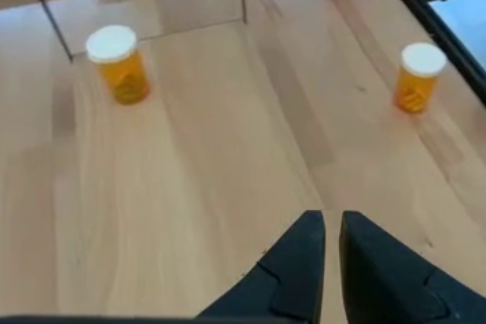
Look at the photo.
Input: Range to the orange bottle near (423, 59), in cm?
Output: From where the picture was taken, the orange bottle near (423, 59) is about 46.2 centimeters away.
Input: Before I go further, how long is the orange bottle near (423, 59), in cm?
Output: The object referred to as the orange bottle near (423, 59) is roughly 7.4 centimeters long.
